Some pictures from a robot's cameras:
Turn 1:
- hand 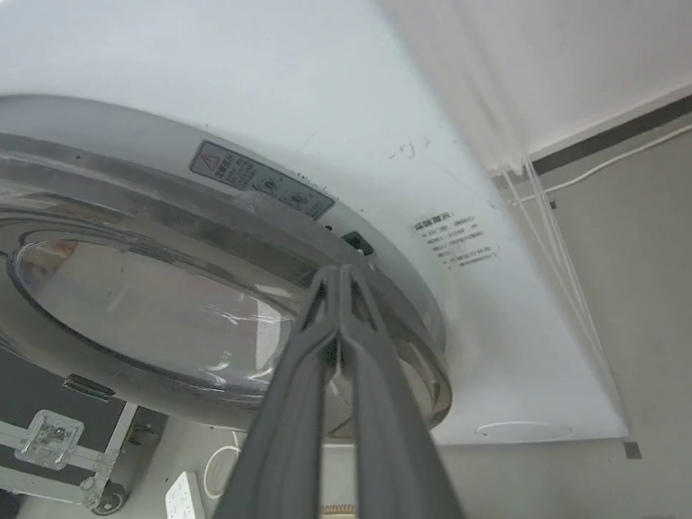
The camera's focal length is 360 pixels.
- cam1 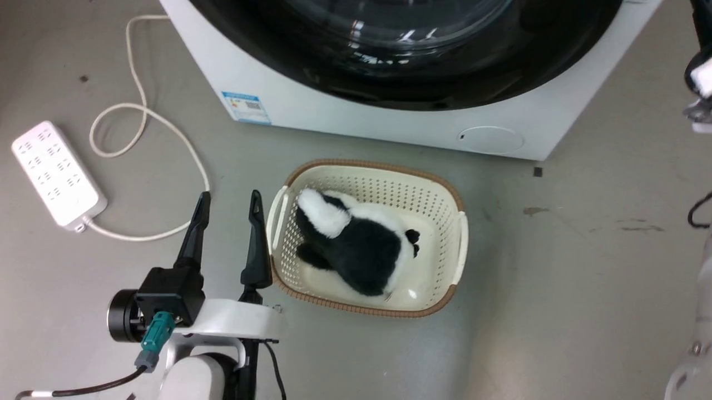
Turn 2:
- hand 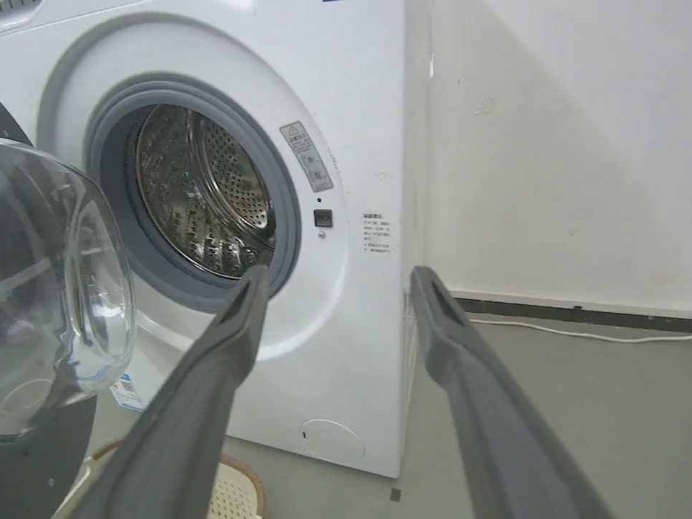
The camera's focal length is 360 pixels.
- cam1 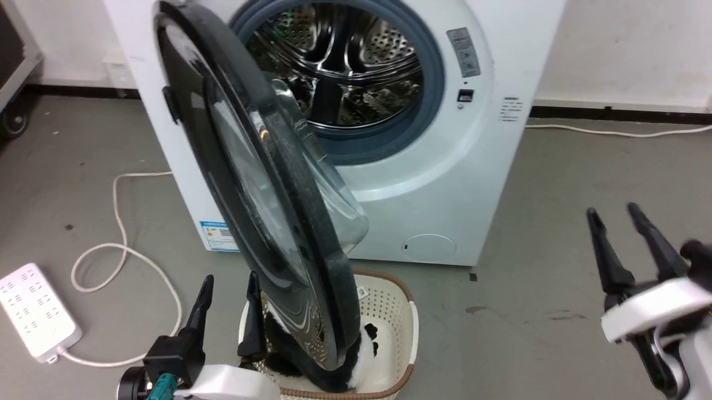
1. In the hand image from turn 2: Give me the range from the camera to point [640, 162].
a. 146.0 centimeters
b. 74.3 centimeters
b.
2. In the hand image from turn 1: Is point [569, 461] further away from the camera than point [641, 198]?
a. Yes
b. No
b.
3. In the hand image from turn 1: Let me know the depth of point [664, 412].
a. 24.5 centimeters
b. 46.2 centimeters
b.
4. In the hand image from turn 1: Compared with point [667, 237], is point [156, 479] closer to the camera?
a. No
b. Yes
a.
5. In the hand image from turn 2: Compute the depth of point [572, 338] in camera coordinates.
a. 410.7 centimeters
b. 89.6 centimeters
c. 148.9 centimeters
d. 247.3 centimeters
b.
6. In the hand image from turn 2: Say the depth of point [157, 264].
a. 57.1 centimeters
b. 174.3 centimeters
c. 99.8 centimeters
a.
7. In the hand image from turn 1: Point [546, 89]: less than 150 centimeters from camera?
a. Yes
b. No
a.
